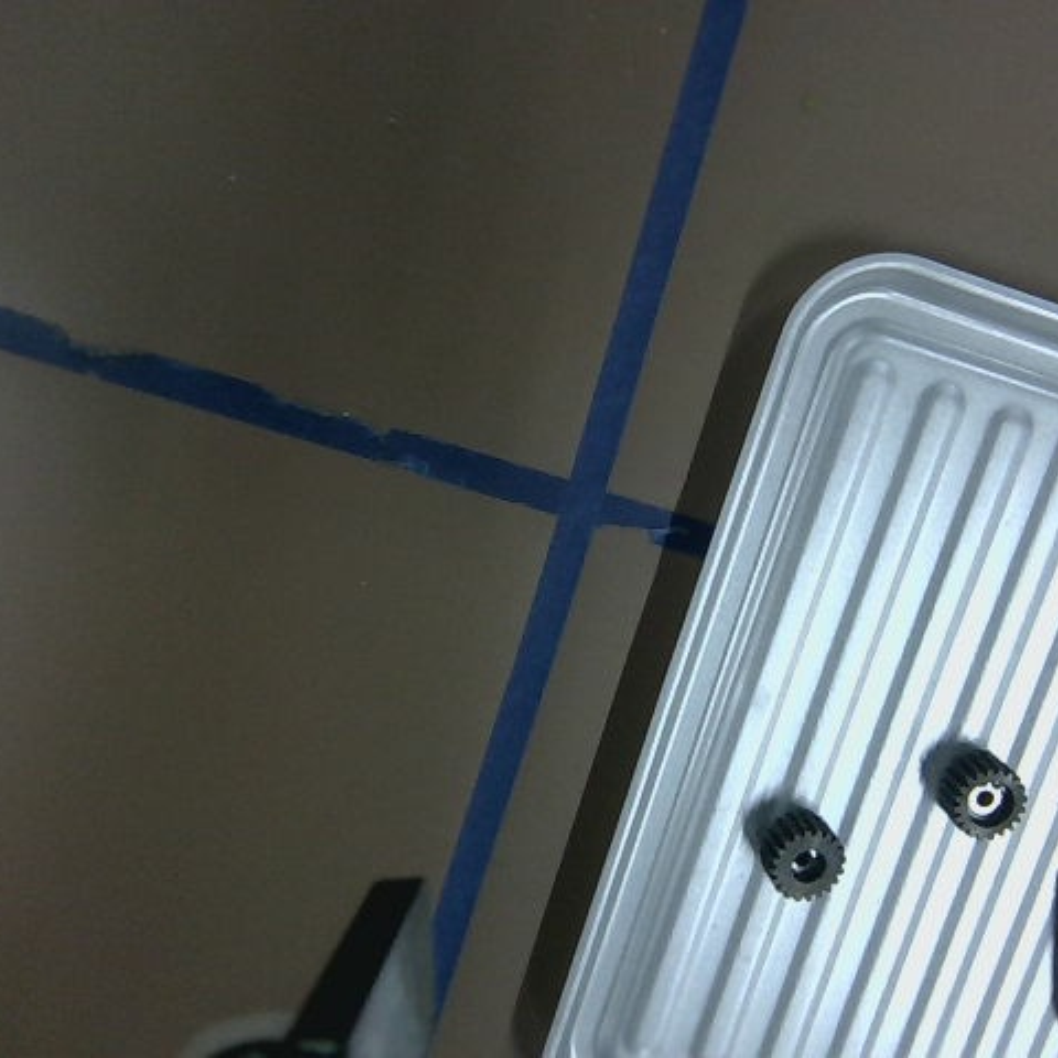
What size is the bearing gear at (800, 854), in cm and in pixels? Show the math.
Real size ≈ 2.3 cm
Edges: (775, 821), (827, 889)
Size in the image = √((827 - 775)² + (889 - 821)²) = 86 px
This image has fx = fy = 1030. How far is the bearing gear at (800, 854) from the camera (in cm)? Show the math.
Depth = focal length × real size / size in the image = 1030 × 2.3 / 86 = 27.5 cm
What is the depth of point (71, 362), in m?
0.25
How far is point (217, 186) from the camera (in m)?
0.24
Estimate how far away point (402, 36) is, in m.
0.24
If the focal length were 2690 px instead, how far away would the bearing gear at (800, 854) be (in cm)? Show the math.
Depth = focal length × real size / size in the image = 2690 × 2.3 / 86 = 71.9 cm
